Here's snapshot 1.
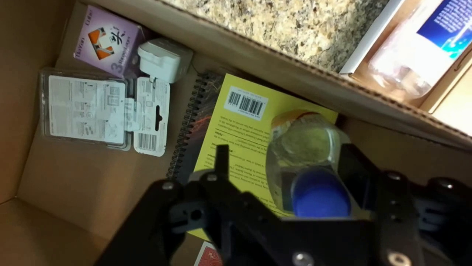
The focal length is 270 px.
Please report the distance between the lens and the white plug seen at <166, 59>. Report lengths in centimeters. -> 30.0 cm
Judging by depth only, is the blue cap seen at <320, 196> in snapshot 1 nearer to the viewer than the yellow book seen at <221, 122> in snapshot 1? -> Yes
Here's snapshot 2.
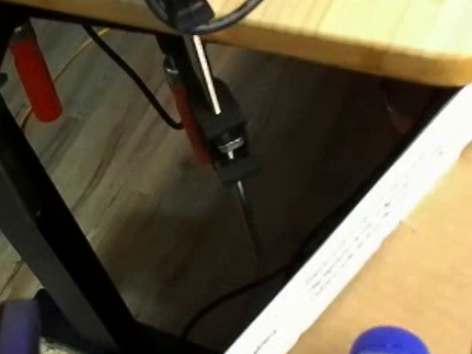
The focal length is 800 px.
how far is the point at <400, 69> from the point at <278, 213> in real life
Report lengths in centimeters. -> 107.0 cm
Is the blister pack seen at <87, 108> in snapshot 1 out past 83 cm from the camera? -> No
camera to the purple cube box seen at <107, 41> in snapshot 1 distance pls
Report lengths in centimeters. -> 29.8 cm
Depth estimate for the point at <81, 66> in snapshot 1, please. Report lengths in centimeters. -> 36.4 cm
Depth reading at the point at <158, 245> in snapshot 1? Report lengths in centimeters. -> 8.5 cm
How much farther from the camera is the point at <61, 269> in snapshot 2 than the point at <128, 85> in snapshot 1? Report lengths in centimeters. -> 62.2 cm
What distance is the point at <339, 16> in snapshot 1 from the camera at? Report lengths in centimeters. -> 33.6 cm
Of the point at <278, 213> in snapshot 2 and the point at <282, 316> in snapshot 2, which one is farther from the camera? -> The point at <278, 213> in snapshot 2
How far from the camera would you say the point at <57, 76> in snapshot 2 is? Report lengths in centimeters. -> 175.4 cm
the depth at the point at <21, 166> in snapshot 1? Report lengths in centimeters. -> 39.5 cm
